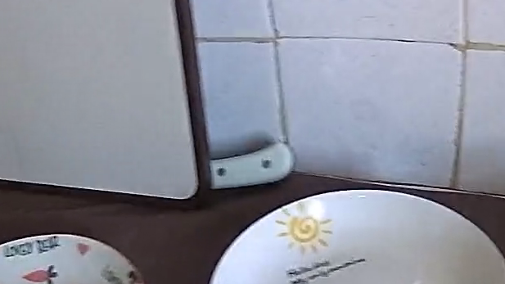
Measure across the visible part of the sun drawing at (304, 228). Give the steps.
Actual span: about 3.9 cm
Edges: (284, 215), (328, 244)
Apparent span = sqrt((328 - 284)^2 + (244 - 215)^2) = 53 px
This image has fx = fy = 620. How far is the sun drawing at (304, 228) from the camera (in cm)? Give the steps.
Depth = focal length * actual span / apparent span = 620 * 3.9 / 53 = 45.6 cm
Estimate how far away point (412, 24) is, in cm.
41.7
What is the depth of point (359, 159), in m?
0.511
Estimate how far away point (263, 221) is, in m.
0.442
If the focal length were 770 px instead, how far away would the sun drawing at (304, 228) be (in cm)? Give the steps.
Depth = focal length * actual span / apparent span = 770 * 3.9 / 53 = 56.7 cm
